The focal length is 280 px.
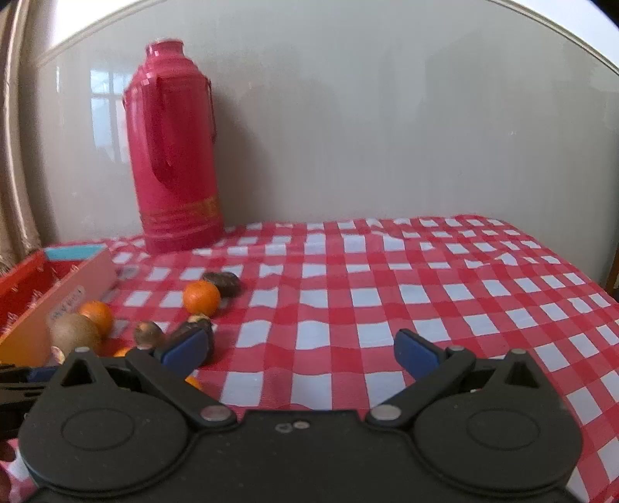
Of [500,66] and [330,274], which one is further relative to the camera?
[500,66]

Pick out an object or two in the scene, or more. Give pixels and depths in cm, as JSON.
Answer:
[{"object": "fruits", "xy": [201, 297], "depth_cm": 27.0}, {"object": "red-and-white checked cloth", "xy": [426, 294], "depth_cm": 29.9}]

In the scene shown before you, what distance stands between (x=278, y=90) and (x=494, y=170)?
476mm

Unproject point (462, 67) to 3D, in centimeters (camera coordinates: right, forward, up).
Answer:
(32.6, 41.6, 39.6)

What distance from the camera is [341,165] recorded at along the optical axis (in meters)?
0.520

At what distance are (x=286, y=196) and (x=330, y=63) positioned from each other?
0.277m

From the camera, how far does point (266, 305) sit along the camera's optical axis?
30.3 centimetres

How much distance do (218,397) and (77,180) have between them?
674 millimetres

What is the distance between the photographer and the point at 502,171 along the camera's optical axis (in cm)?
50.0

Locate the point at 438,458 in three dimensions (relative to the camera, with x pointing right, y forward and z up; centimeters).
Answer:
(2.5, 3.9, -3.6)

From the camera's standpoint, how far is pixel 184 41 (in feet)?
1.358

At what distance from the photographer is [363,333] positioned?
0.251m

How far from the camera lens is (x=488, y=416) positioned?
0.156 ft

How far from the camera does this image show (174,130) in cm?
35.7

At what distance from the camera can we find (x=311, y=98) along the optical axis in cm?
47.0

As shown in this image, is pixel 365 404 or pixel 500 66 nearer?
pixel 365 404

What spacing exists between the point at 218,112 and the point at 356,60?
27.9cm

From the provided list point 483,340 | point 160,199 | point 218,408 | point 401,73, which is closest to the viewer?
point 218,408
